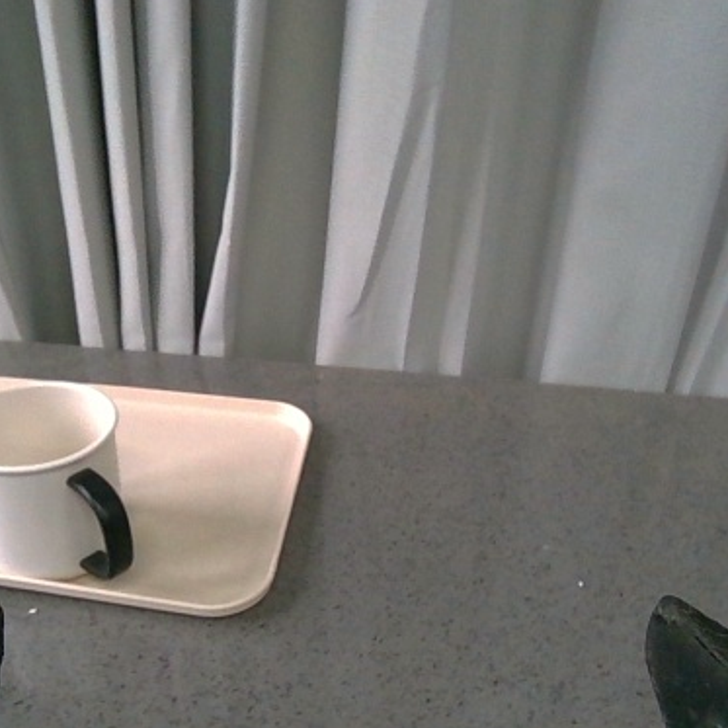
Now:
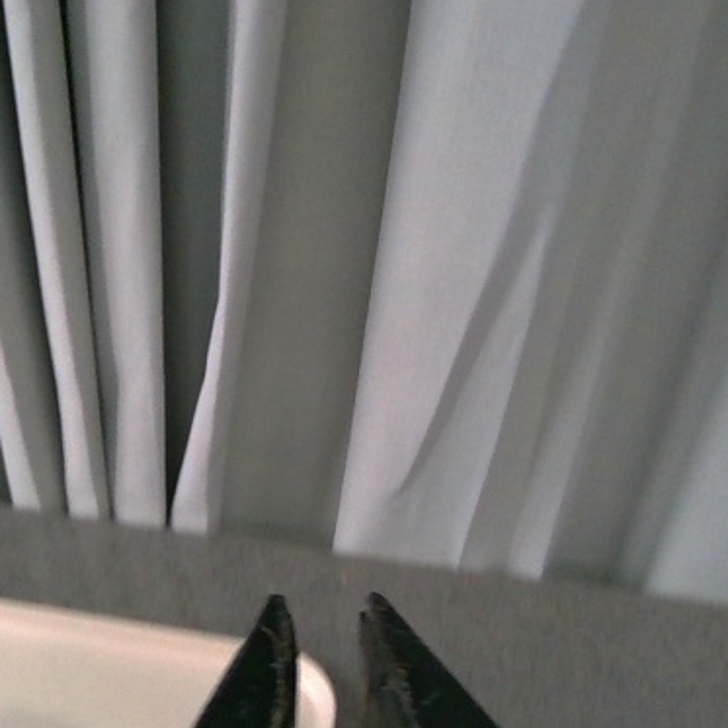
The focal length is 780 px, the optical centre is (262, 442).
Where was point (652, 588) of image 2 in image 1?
[542, 379]
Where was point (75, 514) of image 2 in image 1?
[128, 348]
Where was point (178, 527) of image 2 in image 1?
[203, 353]
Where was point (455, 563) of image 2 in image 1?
[400, 366]
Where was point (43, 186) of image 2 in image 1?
[116, 94]
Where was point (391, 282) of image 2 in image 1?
[342, 148]
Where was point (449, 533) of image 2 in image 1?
[394, 342]
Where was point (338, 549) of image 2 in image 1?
[318, 362]
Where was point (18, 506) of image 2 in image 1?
[86, 345]
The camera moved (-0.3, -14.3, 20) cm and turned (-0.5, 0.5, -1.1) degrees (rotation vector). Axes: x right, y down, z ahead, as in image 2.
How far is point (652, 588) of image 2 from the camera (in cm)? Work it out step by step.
Match in image 1: (542, 379)
Lens distortion: small
With the camera's turn undone = (542, 379) rotated by (0.5, -0.5, 1.1) degrees = (536, 378)
Disparity in y = 378 - 588 = -210 px
Pixels from centre = 378 - 442 = -64 px
Depth = (focal length × move down - pixels from centre × move ahead) / disparity = (780 × (-14.3) - (-64) × 20) / (-210) = (-11154 - (-1280)) / (-210) = -9874 / (-210) = 47.0 cm
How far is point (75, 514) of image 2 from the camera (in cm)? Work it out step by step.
Match in image 1: (128, 348)
Lens distortion: small
With the camera's turn undone = (128, 348) rotated by (0.5, -0.5, 1.1) degrees = (123, 338)
Disparity in y = 338 - 514 = -176 px
Pixels from centre = 338 - 442 = -104 px
Depth = (focal length × move down - pixels from centre × move ahead) / disparity = (780 × (-14.3) - (-104) × 20) / (-176) = (-11154 - (-2080)) / (-176) = -9074 / (-176) = 51.6 cm
